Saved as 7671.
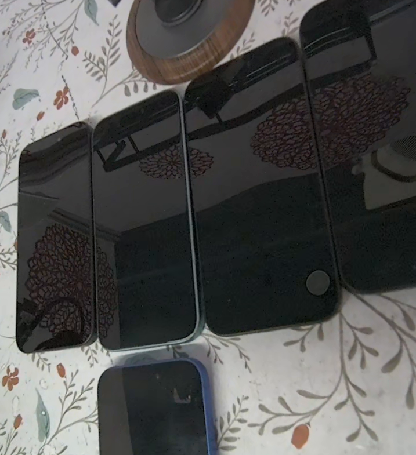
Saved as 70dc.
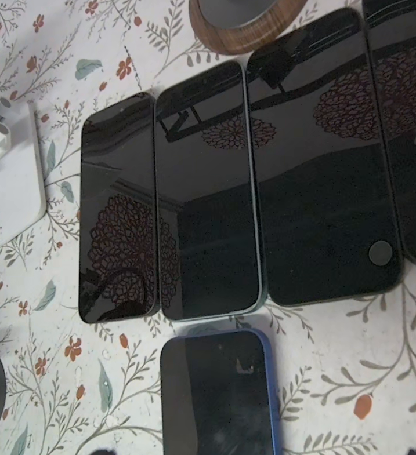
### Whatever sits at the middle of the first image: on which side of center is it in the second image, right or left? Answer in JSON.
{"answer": "right"}

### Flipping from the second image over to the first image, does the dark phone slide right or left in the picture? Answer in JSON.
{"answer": "left"}

